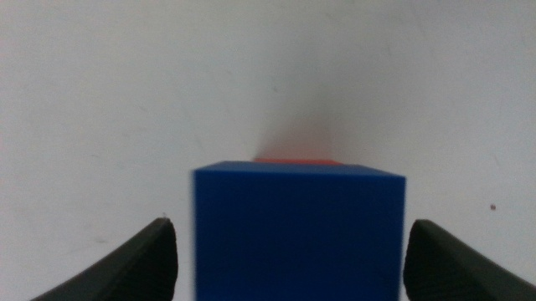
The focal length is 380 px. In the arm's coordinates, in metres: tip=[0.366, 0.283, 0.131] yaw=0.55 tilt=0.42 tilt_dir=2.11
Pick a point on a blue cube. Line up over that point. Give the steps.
Blue cube: pixel (299, 230)
Going straight down, the gripper lands at: (285, 254)
Gap right in the picture ≈ 0.004 m
Gap up in the picture ≈ 0.008 m
Picture right, in the arm's axes = (cos(yaw), sin(yaw)) = (cos(0.55), sin(0.55)) = (0.853, 0.523)
Picture up, in the arm's axes = (-sin(yaw), cos(yaw)) = (-0.523, 0.853)
Move = gap right · picture right + gap up · picture up = 0.004 · (0.853, 0.523) + 0.008 · (-0.523, 0.853) = (-0.001, 0.009) m
Goal = tip + move = (0.366, 0.283) + (-0.001, 0.009) = (0.365, 0.292) m
Length of the move = √((-0.001)² + 0.009²) = 0.009 m
Already lined up (within 0.02 m)? 0.009 < 0.02, so yes
